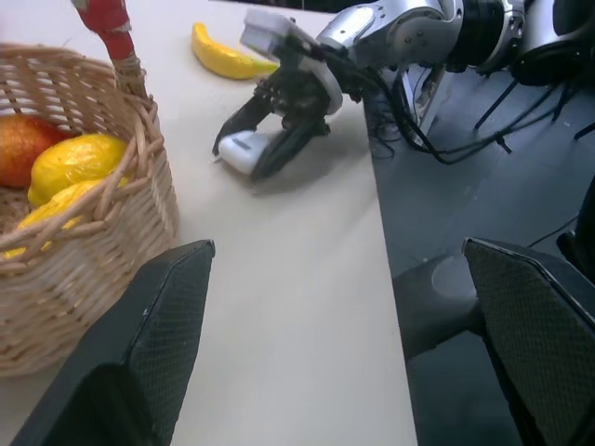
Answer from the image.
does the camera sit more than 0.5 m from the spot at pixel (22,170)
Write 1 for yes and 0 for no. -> 0
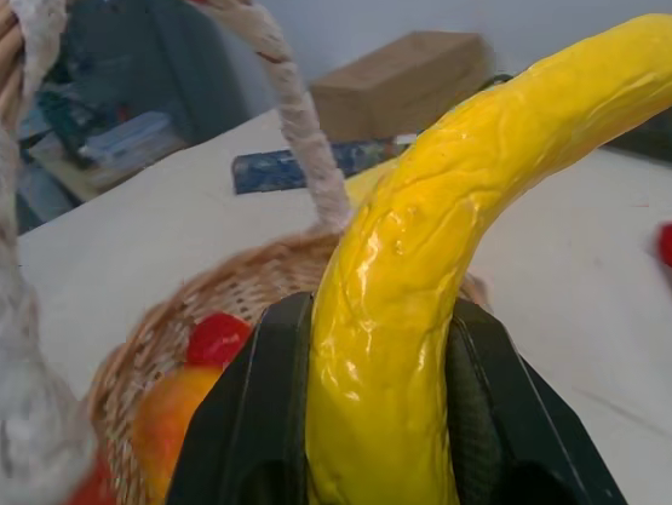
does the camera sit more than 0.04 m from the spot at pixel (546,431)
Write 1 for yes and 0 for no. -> 1
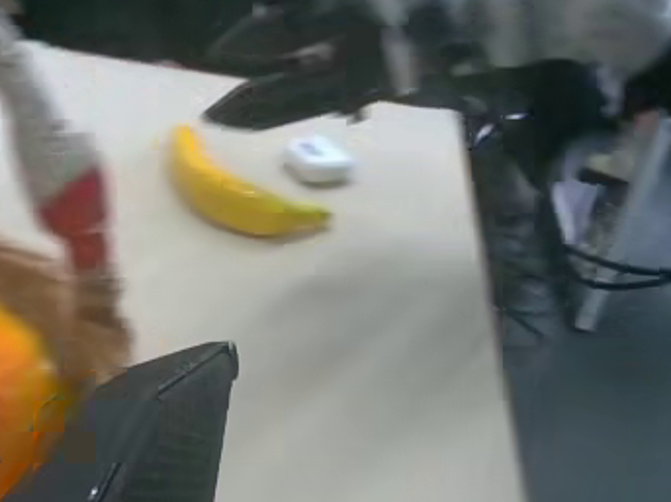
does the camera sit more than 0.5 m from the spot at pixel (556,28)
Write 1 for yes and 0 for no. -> 0
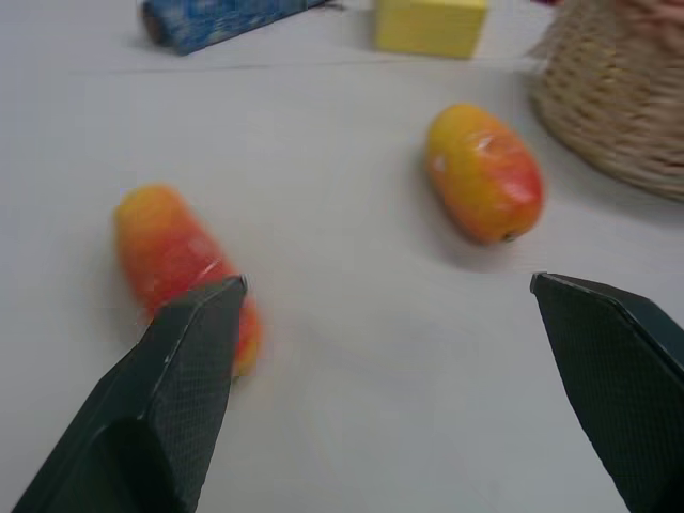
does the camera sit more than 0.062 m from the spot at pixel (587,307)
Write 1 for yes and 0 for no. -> 1
